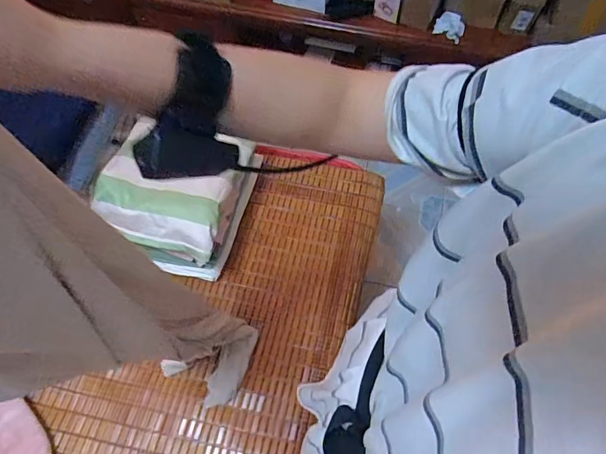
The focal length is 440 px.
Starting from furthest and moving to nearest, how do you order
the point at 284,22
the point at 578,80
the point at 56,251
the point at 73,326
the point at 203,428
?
the point at 284,22, the point at 203,428, the point at 73,326, the point at 56,251, the point at 578,80

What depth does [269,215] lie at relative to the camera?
1.024m

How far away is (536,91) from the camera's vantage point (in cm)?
24.0

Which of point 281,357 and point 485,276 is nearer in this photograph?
point 485,276

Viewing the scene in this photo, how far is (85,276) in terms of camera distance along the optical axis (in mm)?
414

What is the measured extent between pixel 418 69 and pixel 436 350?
198 millimetres

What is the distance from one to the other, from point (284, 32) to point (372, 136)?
1.108m

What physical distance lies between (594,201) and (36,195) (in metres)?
0.369

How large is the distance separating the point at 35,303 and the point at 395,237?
1311mm

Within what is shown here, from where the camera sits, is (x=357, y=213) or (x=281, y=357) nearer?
(x=281, y=357)

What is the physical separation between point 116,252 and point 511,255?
400 mm

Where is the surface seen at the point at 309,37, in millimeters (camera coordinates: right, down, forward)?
(23, -592, 1327)

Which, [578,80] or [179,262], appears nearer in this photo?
[578,80]

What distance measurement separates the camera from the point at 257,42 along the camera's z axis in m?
1.380

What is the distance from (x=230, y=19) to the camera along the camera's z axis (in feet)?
4.246

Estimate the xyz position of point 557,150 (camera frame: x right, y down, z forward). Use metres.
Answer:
(0.133, -0.040, 0.217)

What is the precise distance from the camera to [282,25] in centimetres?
127.8

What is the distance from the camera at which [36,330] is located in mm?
383

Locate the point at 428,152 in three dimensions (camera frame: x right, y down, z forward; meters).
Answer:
(0.088, -0.052, 0.296)

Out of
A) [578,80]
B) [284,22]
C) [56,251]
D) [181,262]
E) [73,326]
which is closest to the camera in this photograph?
[578,80]

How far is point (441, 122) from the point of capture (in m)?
0.275

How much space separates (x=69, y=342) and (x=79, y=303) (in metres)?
0.041

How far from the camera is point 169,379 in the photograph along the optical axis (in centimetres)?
87.9
